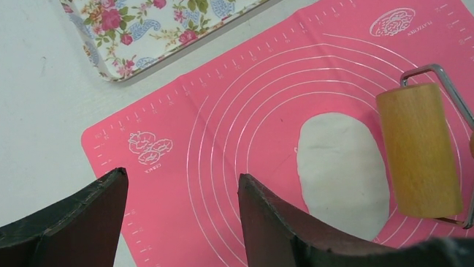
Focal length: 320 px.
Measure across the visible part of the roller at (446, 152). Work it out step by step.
Physical span ≈ 15.0 cm
Endpoints: (431, 64), (460, 225)
Apparent span = sqrt((460 - 431)^2 + (225 - 64)^2) = 164 px
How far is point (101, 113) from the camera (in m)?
0.339
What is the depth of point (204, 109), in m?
0.323
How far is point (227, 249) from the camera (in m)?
0.304
